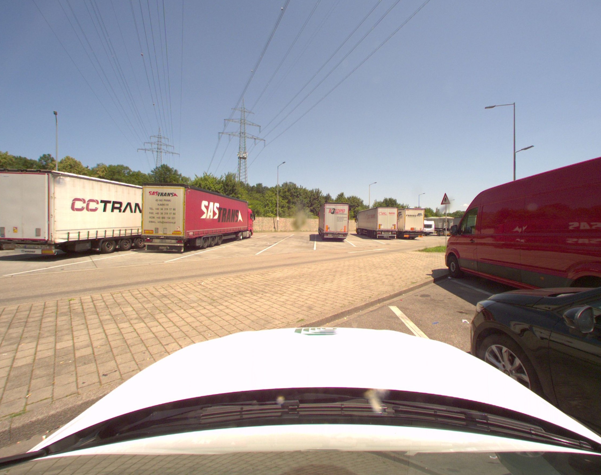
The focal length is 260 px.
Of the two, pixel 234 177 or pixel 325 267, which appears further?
pixel 234 177

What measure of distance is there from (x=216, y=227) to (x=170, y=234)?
4.75 metres

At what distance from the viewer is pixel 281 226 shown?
164 ft

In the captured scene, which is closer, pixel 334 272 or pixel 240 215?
pixel 334 272

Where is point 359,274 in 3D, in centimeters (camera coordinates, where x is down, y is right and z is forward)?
(111, 181, 786)

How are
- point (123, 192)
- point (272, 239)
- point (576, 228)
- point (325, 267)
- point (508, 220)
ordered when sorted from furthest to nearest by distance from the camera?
point (272, 239) > point (123, 192) > point (325, 267) > point (508, 220) > point (576, 228)

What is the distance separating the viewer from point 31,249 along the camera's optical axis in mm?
12345

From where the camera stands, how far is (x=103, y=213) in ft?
48.2

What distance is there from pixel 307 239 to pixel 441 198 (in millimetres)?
15733

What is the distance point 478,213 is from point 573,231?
276 centimetres

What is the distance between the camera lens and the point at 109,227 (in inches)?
594

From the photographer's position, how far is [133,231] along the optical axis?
17.1m

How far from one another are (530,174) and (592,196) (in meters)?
1.25

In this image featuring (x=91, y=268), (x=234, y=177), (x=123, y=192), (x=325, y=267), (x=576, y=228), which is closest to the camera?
(x=576, y=228)

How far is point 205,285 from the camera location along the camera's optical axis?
6556mm

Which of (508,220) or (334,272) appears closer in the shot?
(508,220)

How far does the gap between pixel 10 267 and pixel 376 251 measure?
1752 centimetres

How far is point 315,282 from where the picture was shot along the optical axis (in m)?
6.75

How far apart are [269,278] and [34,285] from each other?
6.49 m

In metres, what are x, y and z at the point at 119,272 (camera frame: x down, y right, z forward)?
(1.23, -6.38, 9.58)

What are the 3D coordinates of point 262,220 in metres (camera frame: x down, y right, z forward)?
(-3.10, -6.67, 47.36)

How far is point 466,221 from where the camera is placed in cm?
722

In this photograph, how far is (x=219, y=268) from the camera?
33.1ft
